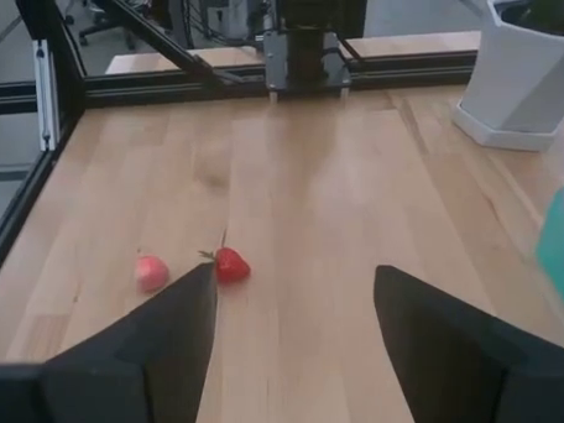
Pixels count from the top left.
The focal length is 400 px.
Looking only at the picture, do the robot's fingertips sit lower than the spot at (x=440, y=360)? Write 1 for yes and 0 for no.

0.

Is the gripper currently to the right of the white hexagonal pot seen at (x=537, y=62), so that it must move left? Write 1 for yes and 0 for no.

0

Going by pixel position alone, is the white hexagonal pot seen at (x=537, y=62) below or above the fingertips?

In the image, the white hexagonal pot seen at (x=537, y=62) is above the fingertips.

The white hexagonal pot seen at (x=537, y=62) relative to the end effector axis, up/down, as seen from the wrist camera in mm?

Shift 66 mm up to line up.

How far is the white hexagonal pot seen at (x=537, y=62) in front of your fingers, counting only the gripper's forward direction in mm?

That'd be 350 mm.

